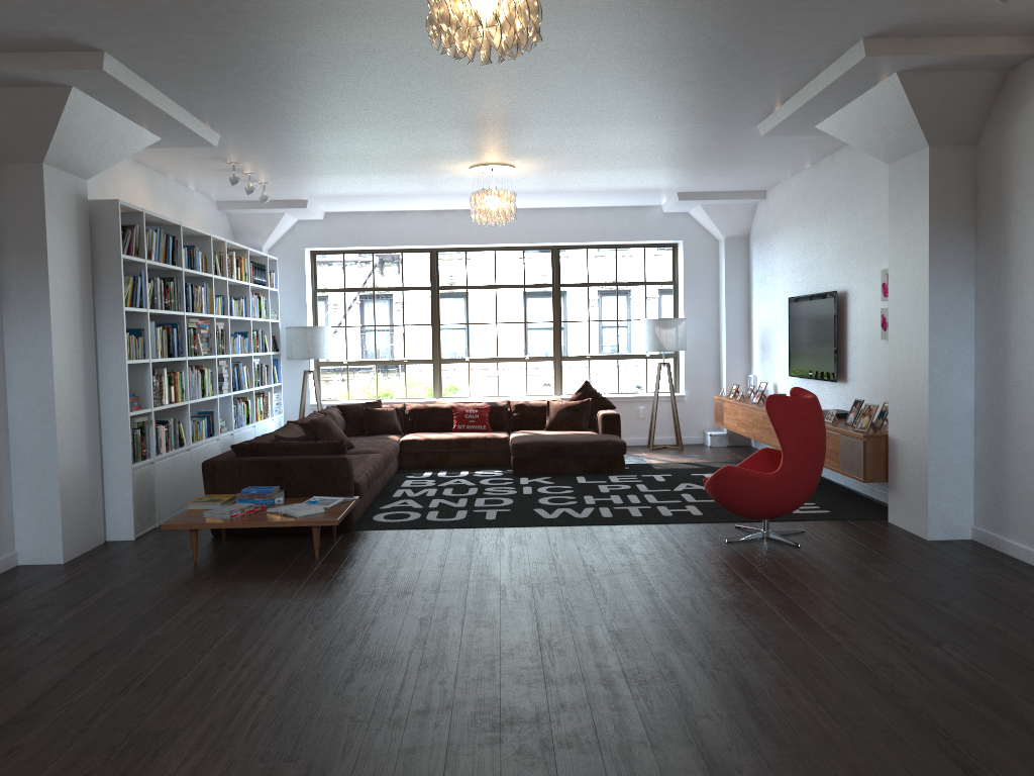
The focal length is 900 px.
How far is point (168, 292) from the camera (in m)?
7.418
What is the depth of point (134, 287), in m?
6.680
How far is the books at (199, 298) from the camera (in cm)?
816.3
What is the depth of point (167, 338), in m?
7.439
